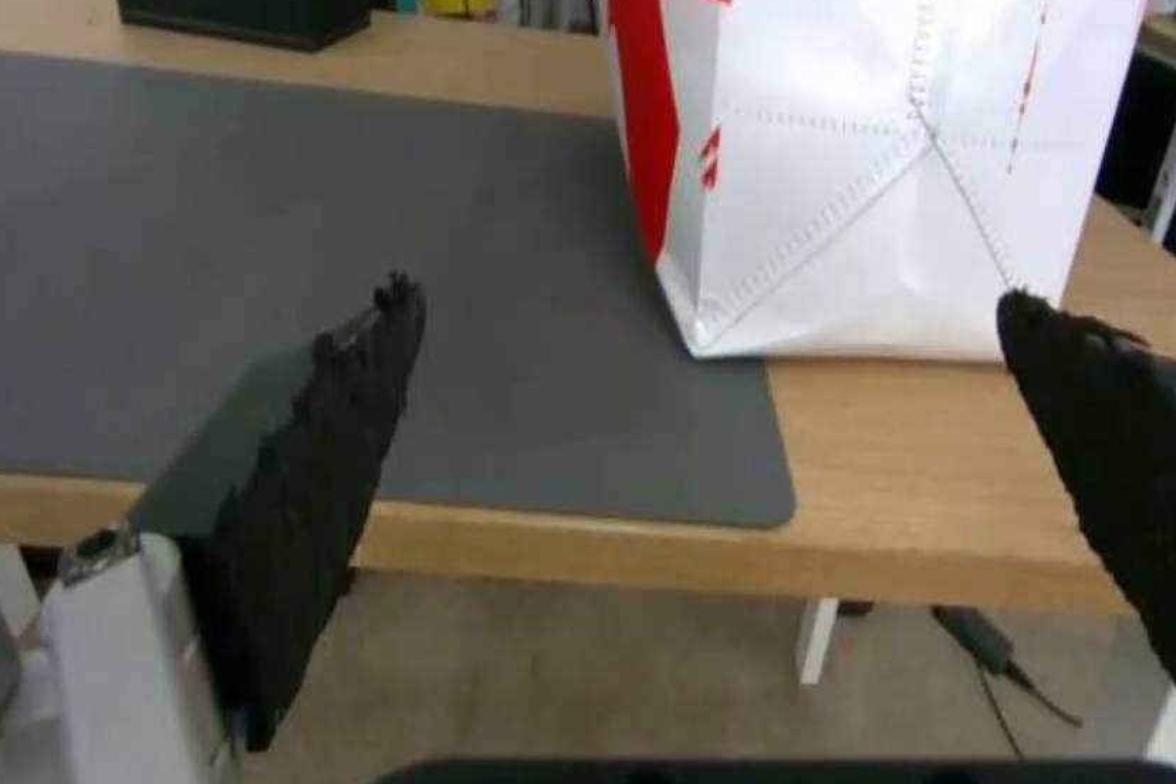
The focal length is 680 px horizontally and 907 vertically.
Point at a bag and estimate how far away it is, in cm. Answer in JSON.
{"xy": [881, 81], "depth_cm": 28.9}
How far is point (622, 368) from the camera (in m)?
0.312
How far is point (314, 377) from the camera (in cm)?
8.8
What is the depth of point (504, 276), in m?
0.358
